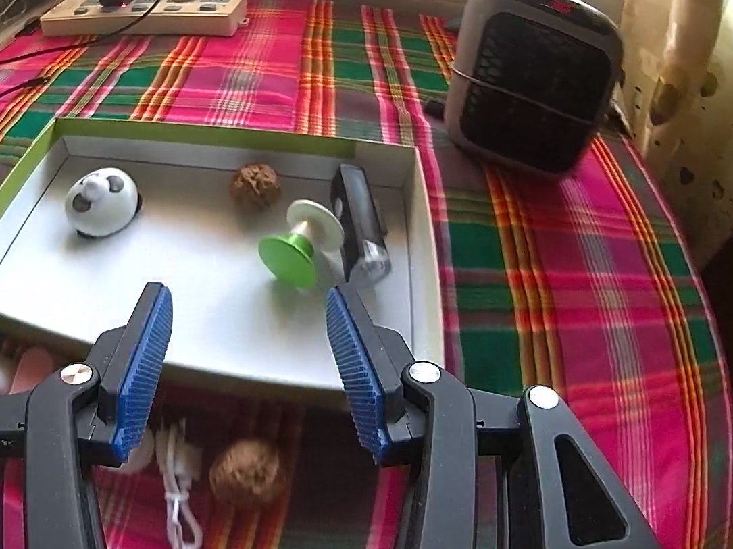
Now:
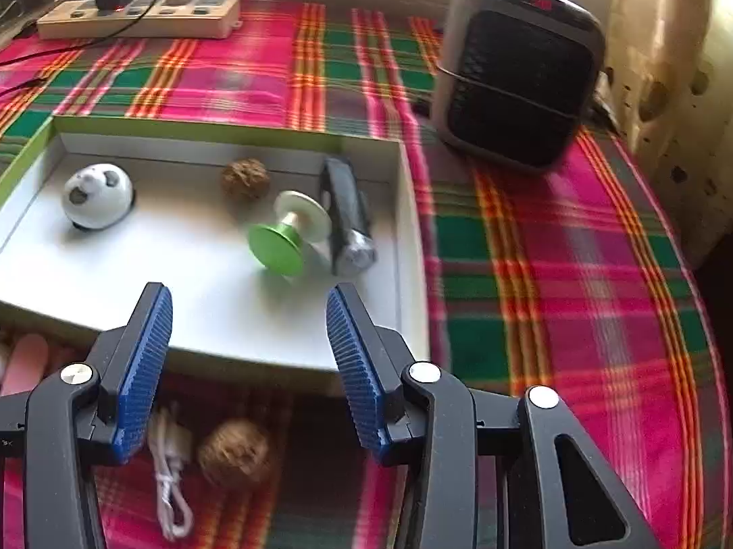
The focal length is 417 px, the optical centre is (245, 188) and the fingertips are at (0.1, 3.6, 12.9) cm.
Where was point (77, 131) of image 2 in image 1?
[80, 133]
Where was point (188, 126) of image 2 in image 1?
[195, 129]
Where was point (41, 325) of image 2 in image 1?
[45, 339]
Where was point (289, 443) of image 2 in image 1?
[299, 460]
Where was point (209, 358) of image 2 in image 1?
[220, 377]
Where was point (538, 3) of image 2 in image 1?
[555, 5]
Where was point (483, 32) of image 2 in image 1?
[499, 34]
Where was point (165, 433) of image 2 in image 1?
[174, 450]
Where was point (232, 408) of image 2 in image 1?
[242, 425]
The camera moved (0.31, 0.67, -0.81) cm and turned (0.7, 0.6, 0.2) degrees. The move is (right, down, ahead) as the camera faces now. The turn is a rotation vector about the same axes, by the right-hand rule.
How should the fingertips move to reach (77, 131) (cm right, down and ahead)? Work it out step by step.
In image 1: (80, 133)
Lens distortion: small
With the camera's turn undone = (80, 133) rotated by (-0.7, -0.6, -0.2) degrees = (75, 139)
Shift in y = 139 − 131 = 8 px, too small to triangulate
Depth by eye ≈ 27.9 cm
Right of the camera ≈ -12.0 cm
Down from the camera ≈ -4.1 cm
From the fingertips = (right, down, depth) − fingertips = (-12.0, -4.1, 27.9) − (0.1, 3.6, 12.9) = (-12.1, -7.7, 15.0) cm
Between the fingers? no
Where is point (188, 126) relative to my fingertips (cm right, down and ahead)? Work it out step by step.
In image 1: (195, 129)
Lens distortion: small
With the camera's turn undone = (195, 129) rotated by (-0.7, -0.6, -0.2) degrees = (190, 134)
Shift in y = 134 − 126 = 8 px, too small to triangulate
Depth by eye ≈ 26.0 cm
Right of the camera = (x − centre x) × depth ÷ focal length = (188 − 245) × 26.0 ÷ 417 = -3.6 cm
Down from the camera = (y − centre y) × depth ÷ focal length = (126 − 188) × 26.0 ÷ 417 = -3.9 cm
From the fingertips = (right, down, depth) − fingertips = (-3.6, -3.9, 26.0) − (0.1, 3.6, 12.9) = (-3.7, -7.5, 13.1) cm
Between the fingers? no
